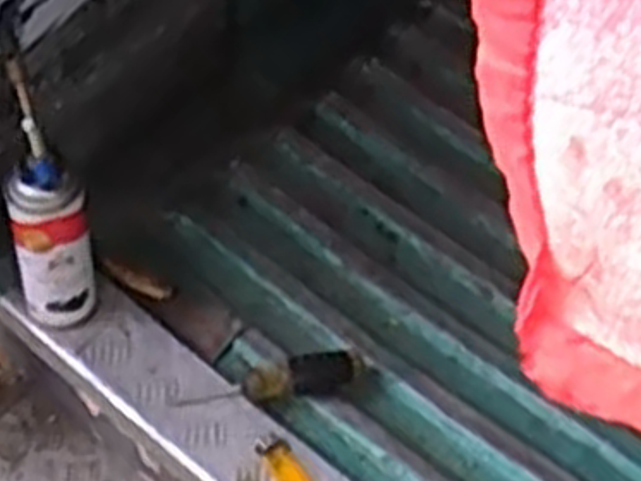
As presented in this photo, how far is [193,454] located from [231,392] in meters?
0.063

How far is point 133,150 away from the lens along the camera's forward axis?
121.4 cm

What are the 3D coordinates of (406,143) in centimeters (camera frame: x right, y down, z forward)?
(8.4, -9.6, 125.3)

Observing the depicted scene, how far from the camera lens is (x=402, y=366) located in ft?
3.712

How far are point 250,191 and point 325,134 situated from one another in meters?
0.103

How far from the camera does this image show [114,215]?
117.8cm

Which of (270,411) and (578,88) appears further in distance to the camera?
(270,411)

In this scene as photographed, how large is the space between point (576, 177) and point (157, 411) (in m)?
0.705

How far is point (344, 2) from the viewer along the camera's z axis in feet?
4.581

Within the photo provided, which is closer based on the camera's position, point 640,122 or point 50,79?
point 640,122

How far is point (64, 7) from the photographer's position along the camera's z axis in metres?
1.060

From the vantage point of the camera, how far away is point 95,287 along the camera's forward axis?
111.5 cm

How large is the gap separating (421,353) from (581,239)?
70.9cm

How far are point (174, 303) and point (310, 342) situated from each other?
12.9 centimetres

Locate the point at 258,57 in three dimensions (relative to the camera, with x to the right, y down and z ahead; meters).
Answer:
(-0.065, -0.193, 1.326)

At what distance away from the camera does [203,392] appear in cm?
108.7

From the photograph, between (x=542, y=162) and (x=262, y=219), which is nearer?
(x=542, y=162)

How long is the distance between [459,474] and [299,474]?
5.33 inches

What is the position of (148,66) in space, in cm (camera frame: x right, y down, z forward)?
(-16.5, -16.8, 120.1)

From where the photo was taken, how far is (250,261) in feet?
3.901

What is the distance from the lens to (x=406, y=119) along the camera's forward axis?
1.259 metres

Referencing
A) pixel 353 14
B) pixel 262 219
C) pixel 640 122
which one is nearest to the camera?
pixel 640 122

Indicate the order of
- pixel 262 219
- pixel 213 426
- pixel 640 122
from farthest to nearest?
pixel 262 219 → pixel 213 426 → pixel 640 122
